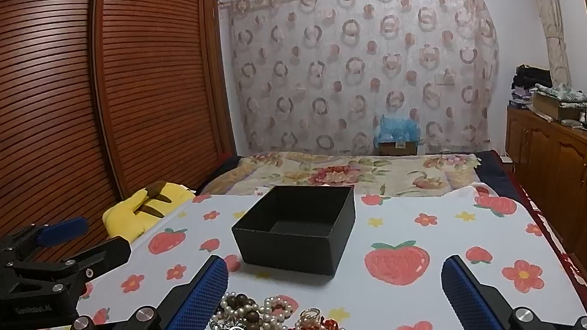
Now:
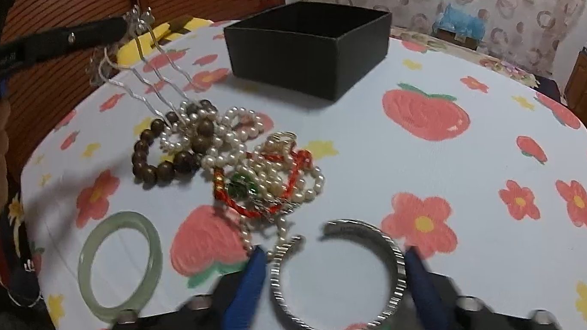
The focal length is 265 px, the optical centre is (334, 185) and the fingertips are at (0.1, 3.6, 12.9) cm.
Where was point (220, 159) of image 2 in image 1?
out of view
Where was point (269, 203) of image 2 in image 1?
out of view
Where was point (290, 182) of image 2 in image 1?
out of view
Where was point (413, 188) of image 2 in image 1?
[405, 321]
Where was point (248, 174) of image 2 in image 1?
out of view
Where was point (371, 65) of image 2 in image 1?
[348, 234]
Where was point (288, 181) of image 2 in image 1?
out of view
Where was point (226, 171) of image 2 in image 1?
out of view
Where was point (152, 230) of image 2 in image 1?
out of view
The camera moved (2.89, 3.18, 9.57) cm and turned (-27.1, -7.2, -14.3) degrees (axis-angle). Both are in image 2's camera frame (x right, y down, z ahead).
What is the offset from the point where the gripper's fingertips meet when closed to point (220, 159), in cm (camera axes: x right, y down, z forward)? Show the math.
Same point in image 1: out of view, so can't triangulate
Depth: about 15.6 cm
Right of the camera: about -7.3 cm
Down from the camera: about -1.7 cm
From the fingertips = (right, down, depth) - fingertips = (-7.3, -1.7, 15.6) - (0.1, 3.6, 12.9) = (-7.4, -5.3, 2.7) cm
Would closing now pinch that exact spot? no
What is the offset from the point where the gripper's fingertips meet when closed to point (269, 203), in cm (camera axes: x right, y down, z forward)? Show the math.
Same point in image 1: out of view, so can't triangulate
Depth: about 13.9 cm
Right of the camera = (x - centre x) * depth / focal length = (269 - 334) * 13.9 / 265 = -3.4 cm
Down from the camera = (y - centre y) * depth / focal length = (203 - 185) * 13.9 / 265 = 0.9 cm
From the fingertips = (right, down, depth) - fingertips = (-3.4, 0.9, 13.9) - (0.1, 3.6, 12.9) = (-3.5, -2.7, 1.0) cm
Would closing now pinch that exact spot? no
